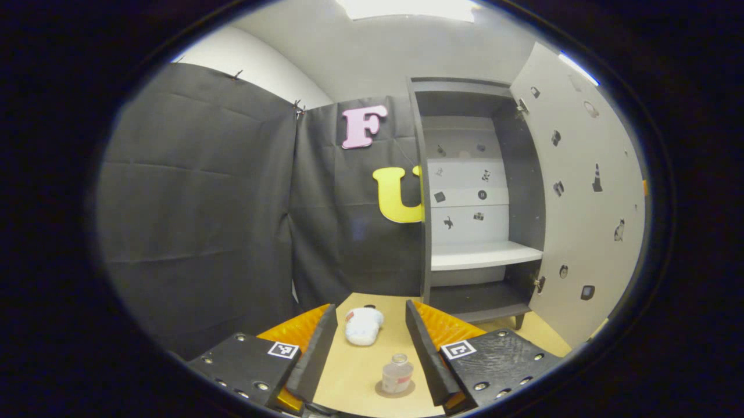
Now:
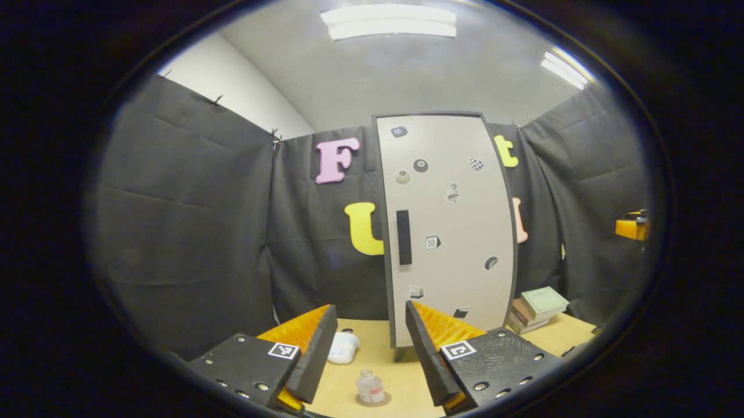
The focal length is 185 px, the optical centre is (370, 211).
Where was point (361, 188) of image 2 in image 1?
[389, 154]
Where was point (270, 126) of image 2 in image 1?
[292, 97]
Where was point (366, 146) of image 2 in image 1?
[394, 113]
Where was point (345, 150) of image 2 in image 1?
[373, 116]
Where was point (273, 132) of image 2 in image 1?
[296, 103]
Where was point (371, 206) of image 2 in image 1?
[400, 172]
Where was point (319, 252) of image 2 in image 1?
[345, 219]
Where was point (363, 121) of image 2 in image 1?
[389, 91]
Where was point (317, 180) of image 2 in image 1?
[344, 145]
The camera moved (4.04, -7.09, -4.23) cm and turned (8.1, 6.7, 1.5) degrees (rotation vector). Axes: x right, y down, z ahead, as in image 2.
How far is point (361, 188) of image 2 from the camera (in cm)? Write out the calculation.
Same point in image 1: (389, 154)
Lens distortion: too large to triangulate
Estimated depth ≈ 109.5 cm
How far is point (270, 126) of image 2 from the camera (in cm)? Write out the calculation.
Same point in image 1: (292, 97)
Lens distortion: too large to triangulate
Estimated depth ≈ 183.6 cm
